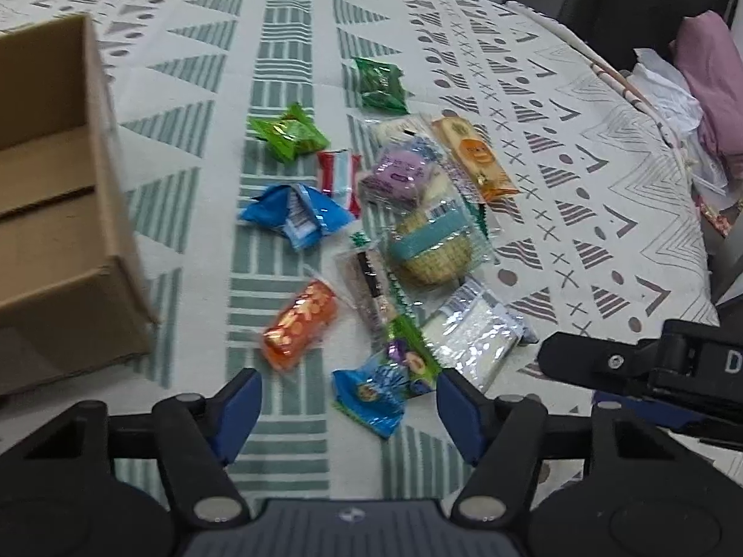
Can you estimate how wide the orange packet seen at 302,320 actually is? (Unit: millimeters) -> 24 millimeters.
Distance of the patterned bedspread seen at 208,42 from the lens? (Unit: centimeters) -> 38 centimeters.
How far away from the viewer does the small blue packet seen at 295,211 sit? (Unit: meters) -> 0.25 meters.
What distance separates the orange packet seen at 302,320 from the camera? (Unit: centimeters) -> 23 centimeters.
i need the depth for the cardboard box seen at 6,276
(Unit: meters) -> 0.20 meters.
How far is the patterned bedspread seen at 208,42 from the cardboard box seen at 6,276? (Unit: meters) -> 0.29 meters.
